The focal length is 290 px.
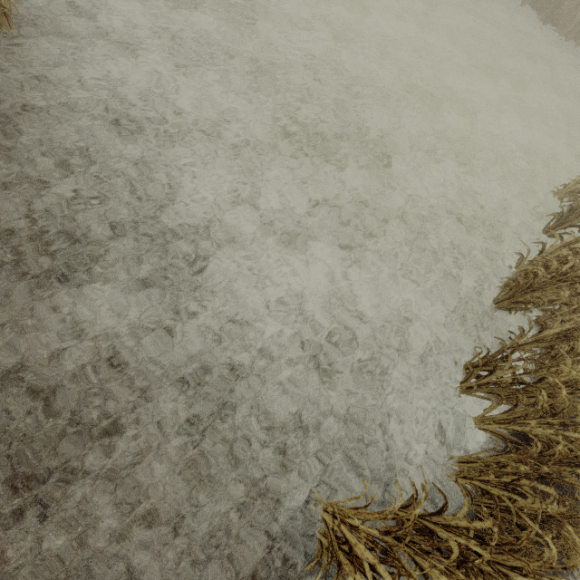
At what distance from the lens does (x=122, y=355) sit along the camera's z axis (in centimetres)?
355

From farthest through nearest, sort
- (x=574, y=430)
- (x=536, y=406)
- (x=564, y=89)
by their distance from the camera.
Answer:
(x=564, y=89)
(x=574, y=430)
(x=536, y=406)

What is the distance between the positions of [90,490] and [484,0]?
2601cm

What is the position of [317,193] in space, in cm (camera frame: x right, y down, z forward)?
(56, -194, 584)

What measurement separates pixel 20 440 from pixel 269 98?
7.30 meters

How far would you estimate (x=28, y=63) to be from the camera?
15.8ft

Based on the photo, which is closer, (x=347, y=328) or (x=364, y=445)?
(x=364, y=445)

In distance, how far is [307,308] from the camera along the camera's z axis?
4.66 metres

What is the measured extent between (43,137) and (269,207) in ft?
11.7

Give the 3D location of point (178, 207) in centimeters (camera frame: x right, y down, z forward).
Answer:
(-179, -131, 465)

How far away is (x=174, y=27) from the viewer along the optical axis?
6.49 m

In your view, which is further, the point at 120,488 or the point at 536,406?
the point at 536,406

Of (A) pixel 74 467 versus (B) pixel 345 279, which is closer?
(A) pixel 74 467

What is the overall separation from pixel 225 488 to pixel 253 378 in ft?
4.16

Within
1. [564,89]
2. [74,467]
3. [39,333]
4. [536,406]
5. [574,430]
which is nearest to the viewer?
[74,467]

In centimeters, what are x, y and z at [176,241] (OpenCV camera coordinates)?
(-173, -74, 440)

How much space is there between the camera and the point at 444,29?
12758 millimetres

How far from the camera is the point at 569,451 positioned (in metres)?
3.47

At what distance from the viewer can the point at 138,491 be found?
307cm

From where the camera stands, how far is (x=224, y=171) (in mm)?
5273

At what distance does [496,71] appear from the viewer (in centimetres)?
1259

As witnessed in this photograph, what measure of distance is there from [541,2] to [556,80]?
274 inches

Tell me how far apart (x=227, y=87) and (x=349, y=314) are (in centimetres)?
549
